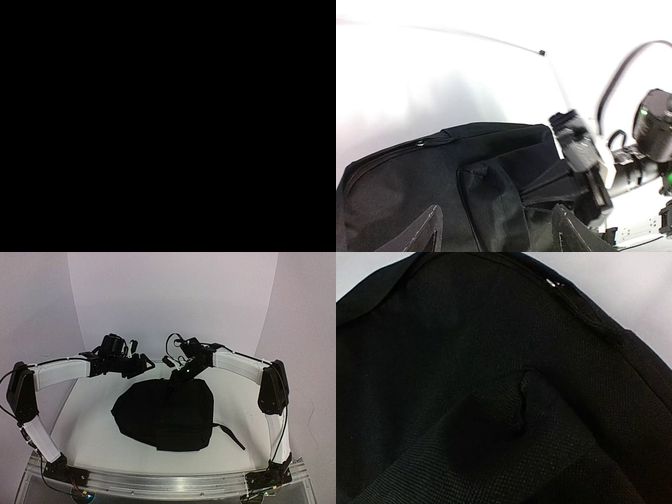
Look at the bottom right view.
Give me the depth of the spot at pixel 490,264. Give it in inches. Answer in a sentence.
The distance from the camera to the spot at pixel 490,264 is 6 in.
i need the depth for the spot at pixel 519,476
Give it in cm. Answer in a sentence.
In camera coordinates, the spot at pixel 519,476 has a depth of 8 cm.
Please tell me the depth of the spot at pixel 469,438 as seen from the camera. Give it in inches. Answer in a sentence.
From where the picture was taken, the spot at pixel 469,438 is about 4 in away.
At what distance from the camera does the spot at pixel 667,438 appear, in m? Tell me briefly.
The depth of the spot at pixel 667,438 is 0.10 m.
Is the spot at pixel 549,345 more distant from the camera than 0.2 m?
Nope.
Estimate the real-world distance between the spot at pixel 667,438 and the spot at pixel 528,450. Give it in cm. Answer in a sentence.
The Euclidean distance from the spot at pixel 667,438 to the spot at pixel 528,450 measures 6 cm.
